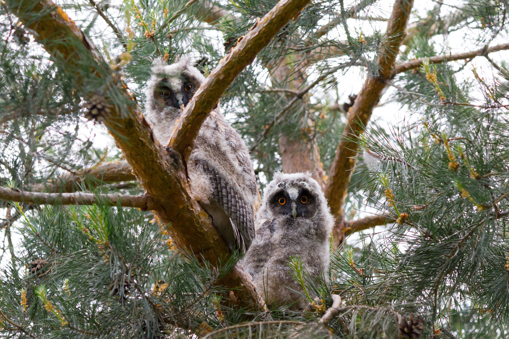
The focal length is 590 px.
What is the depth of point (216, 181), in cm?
80.4
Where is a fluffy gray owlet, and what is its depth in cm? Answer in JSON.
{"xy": [208, 153], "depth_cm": 82.7}
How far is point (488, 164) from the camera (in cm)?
63.0
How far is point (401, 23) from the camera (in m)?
1.060
